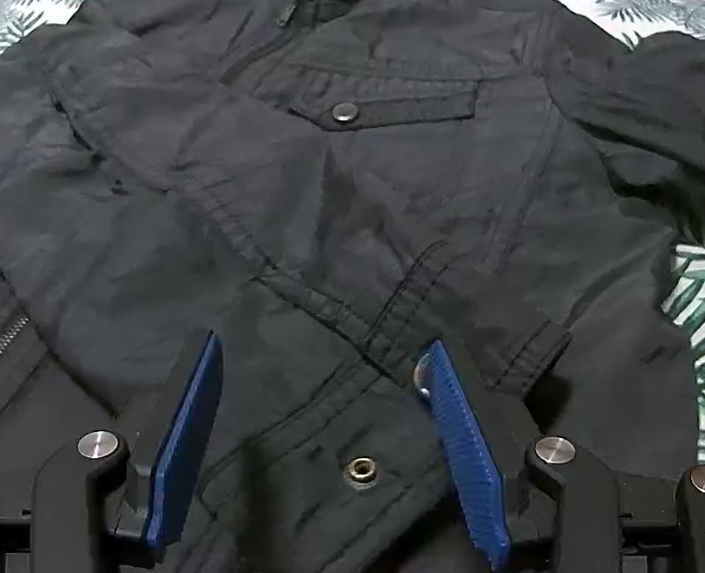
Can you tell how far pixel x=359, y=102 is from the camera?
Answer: 303 mm.
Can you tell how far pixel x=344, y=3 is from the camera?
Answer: 392 mm.
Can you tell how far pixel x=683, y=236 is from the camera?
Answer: 227 mm.
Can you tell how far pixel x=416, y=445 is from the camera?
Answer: 152 mm.
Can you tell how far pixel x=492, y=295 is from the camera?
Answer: 160 mm.
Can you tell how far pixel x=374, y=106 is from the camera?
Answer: 299 mm.
